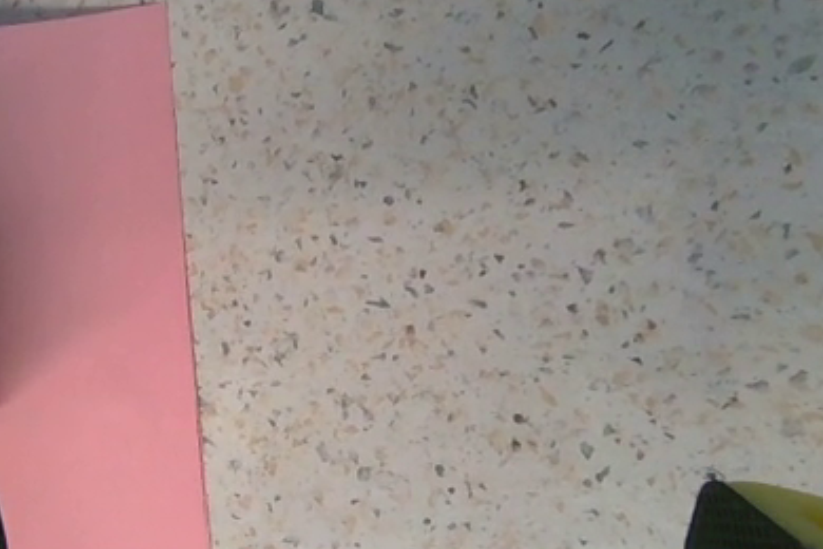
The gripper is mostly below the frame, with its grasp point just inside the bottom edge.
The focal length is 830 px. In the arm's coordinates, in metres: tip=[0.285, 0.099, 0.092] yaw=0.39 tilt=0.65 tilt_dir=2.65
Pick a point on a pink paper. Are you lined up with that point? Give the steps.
Pink paper: pixel (30, 210)
Where the gripper would land, going straight down: (522, 396)
Offset right in the picture ≈ -0.136 m
Offset up in the picture ≈ 0.041 m
Picture right, in the arm's axes = (cos(yaw), sin(yaw)) = (cos(0.39), sin(0.39)) = (0.925, 0.380)
Picture up, in the arm's axes = (-sin(yaw), cos(yaw)) = (-0.380, 0.925)
Move = offset right × picture right + offset up × picture up = -0.136 × (0.925, 0.380) + 0.041 × (-0.380, 0.925) = (-0.141, -0.014) m
New position = tip + move = (0.285, 0.099) + (-0.141, -0.014) = (0.144, 0.085) m
Length of the move = √((-0.141)² + (-0.014)²) = 0.142 m
Lined up (within 0.02 m)? 0.142 ≥ 0.02, so no
